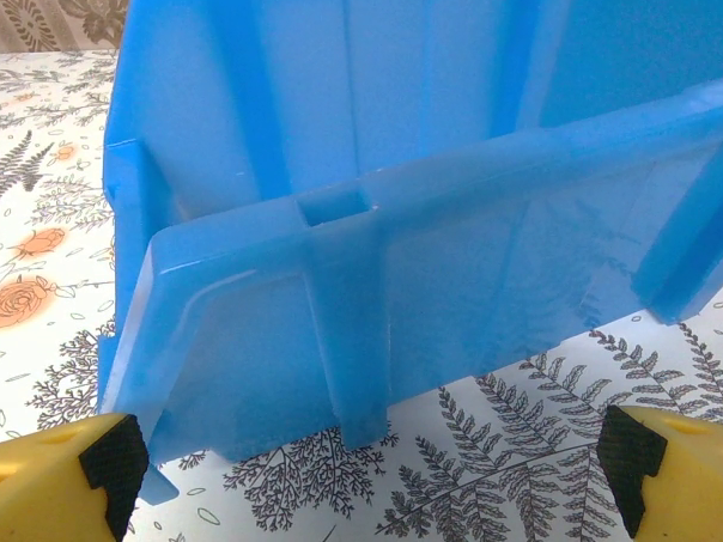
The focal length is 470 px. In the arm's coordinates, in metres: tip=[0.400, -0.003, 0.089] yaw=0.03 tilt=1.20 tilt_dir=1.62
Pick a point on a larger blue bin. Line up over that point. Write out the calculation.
Larger blue bin: at (351, 236)
Where the gripper would land: (382, 528)
Error right in the image ≈ -0.002 m
Error up in the image ≈ 0.021 m
Image right, in the arm's axes = (cos(yaw), sin(yaw)) = (cos(0.03), sin(0.03)) = (1.000, 0.030)
Image up, in the arm's axes = (-sin(yaw), cos(yaw)) = (-0.030, 1.000)
Move = error right × image right + error up × image up = -0.002 × (1.000, 0.030) + 0.021 × (-0.030, 1.000) = (-0.003, 0.021) m
Goal = tip + move = (0.400, -0.003) + (-0.003, 0.021) = (0.397, 0.018) m
Distance to move = √((-0.003)² + 0.021²) = 0.021 m
Lined up before the move (within 0.02 m)? 0.021 ≥ 0.02, so no
